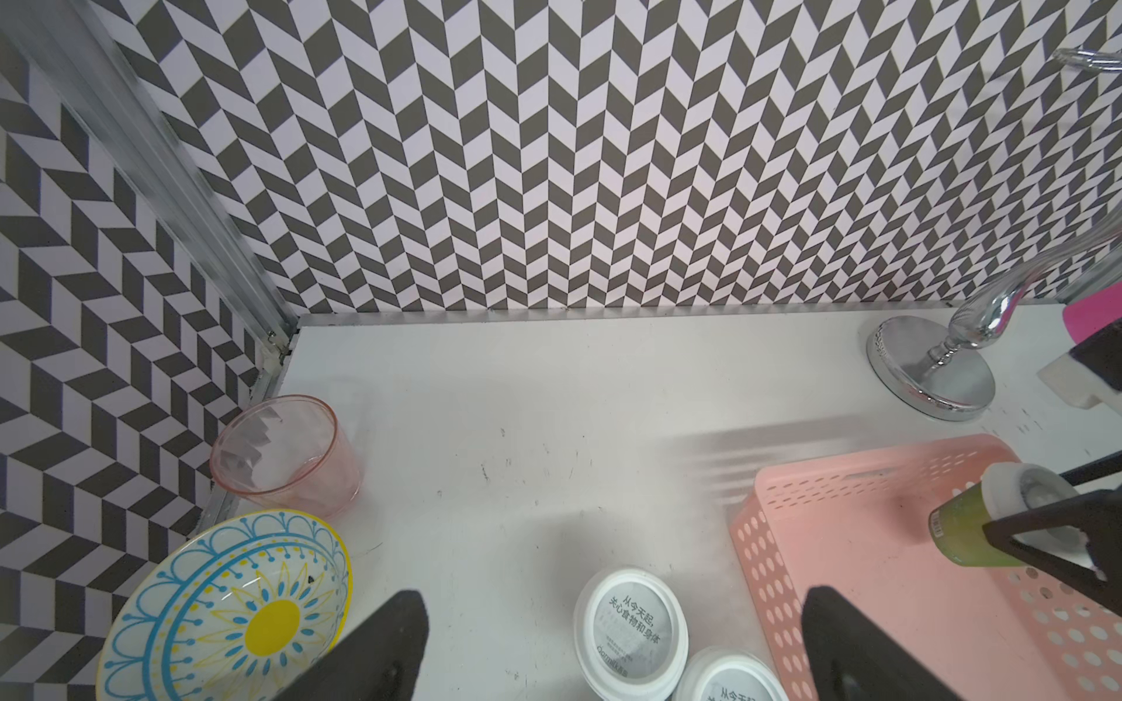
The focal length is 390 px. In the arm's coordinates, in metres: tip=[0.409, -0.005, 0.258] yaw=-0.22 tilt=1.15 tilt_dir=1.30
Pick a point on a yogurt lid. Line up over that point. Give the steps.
Yogurt lid: pixel (726, 675)
Going straight down, the gripper lands at: (549, 669)
Gap right in the picture ≈ 0.103 m
Gap up in the picture ≈ -0.007 m
Picture right, in the arm's axes = (cos(yaw), sin(yaw)) = (cos(-0.22), sin(-0.22)) = (0.976, -0.218)
Picture up, in the arm's axes = (-sin(yaw), cos(yaw)) = (0.218, 0.976)
Move = gap right · picture right + gap up · picture up = 0.103 · (0.976, -0.218) + (-0.007) · (0.218, 0.976) = (0.099, -0.029) m
New position = tip + move = (0.409, -0.005) + (0.099, -0.029) = (0.508, -0.034) m
Length of the move = √(0.099² + (-0.029)²) = 0.103 m
Lined up to begin with (within 0.02 m)? 0.103 ≥ 0.02, so no
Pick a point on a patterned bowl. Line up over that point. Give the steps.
Patterned bowl: pixel (235, 614)
Going straight down, the gripper lands at: (549, 669)
Gap right in the picture ≈ -0.215 m
Gap up in the picture ≈ 0.026 m
Picture right, in the arm's axes = (cos(yaw), sin(yaw)) = (cos(-0.22), sin(-0.22)) = (0.976, -0.218)
Picture up, in the arm's axes = (-sin(yaw), cos(yaw)) = (0.218, 0.976)
Move = gap right · picture right + gap up · picture up = -0.215 · (0.976, -0.218) + 0.026 · (0.218, 0.976) = (-0.204, 0.072) m
New position = tip + move = (0.409, -0.005) + (-0.204, 0.072) = (0.205, 0.067) m
Length of the move = √((-0.204)² + 0.072²) = 0.216 m
Lined up to begin with (within 0.02 m)? 0.216 ≥ 0.02, so no
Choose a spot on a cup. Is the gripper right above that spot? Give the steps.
Cup: pixel (259, 463)
Going straight down, the gripper lands at: (549, 669)
Gap right in the picture ≈ -0.233 m
Gap up in the picture ≈ 0.118 m
Picture right, in the arm's axes = (cos(yaw), sin(yaw)) = (cos(-0.22), sin(-0.22)) = (0.976, -0.218)
Picture up, in the arm's axes = (-sin(yaw), cos(yaw)) = (0.218, 0.976)
Move = gap right · picture right + gap up · picture up = -0.233 · (0.976, -0.218) + 0.118 · (0.218, 0.976) = (-0.202, 0.166) m
New position = tip + move = (0.409, -0.005) + (-0.202, 0.166) = (0.207, 0.161) m
Length of the move = √((-0.202)² + 0.166²) = 0.261 m
Lined up (within 0.02 m)? 0.261 ≥ 0.02, so no
